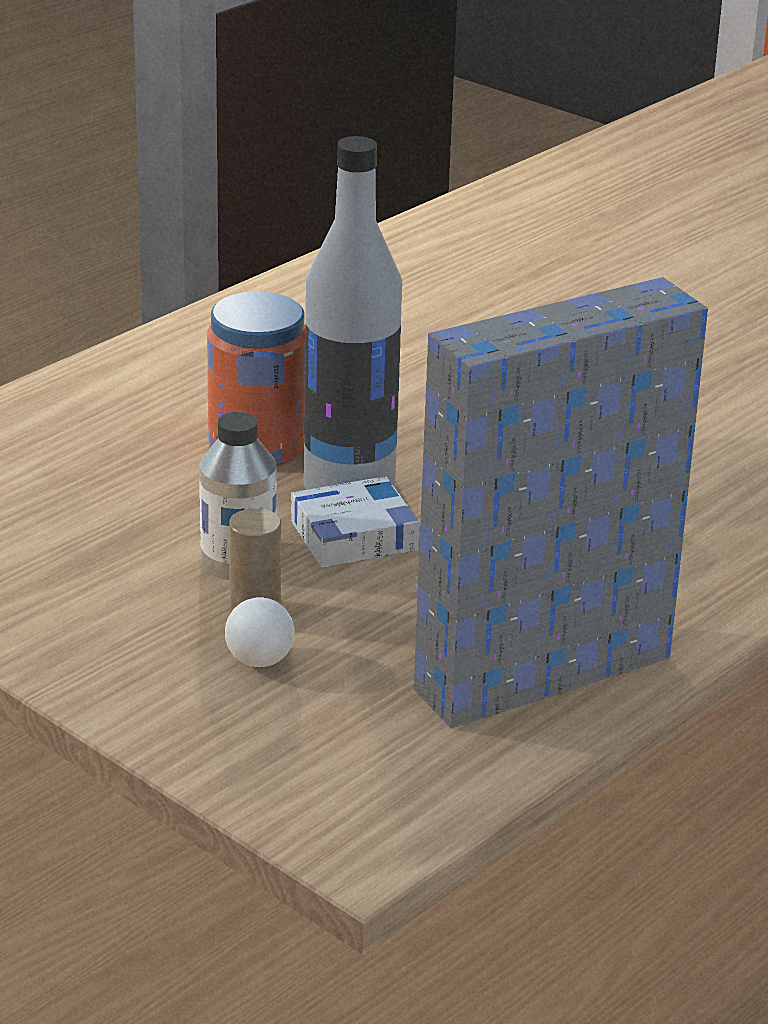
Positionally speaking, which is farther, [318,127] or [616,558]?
[318,127]

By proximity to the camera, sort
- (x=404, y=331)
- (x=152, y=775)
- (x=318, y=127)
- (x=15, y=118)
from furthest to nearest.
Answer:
(x=15, y=118) > (x=318, y=127) > (x=404, y=331) > (x=152, y=775)

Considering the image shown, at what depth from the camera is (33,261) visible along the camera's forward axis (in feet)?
14.45

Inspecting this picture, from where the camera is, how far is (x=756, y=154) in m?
2.61

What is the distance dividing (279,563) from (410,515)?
0.481 ft

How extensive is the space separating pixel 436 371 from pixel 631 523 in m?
0.20

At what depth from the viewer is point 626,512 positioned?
170.7 centimetres

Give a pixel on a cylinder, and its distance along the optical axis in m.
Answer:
(254, 556), 1.793 m

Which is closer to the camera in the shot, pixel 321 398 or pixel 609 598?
pixel 609 598

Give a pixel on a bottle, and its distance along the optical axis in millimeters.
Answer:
(232,486), 1835 millimeters

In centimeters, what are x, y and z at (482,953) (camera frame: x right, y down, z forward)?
(11.6, 52.1, 286.8)

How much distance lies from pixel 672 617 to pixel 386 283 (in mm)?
345

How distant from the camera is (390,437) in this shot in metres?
1.96

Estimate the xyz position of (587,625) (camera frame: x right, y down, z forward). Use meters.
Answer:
(0.146, 0.081, 1.743)

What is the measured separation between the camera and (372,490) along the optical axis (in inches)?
76.57

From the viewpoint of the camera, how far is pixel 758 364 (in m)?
2.20

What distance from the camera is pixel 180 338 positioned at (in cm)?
221.7

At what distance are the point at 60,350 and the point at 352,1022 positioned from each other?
5.510 ft

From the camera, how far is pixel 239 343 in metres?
1.96
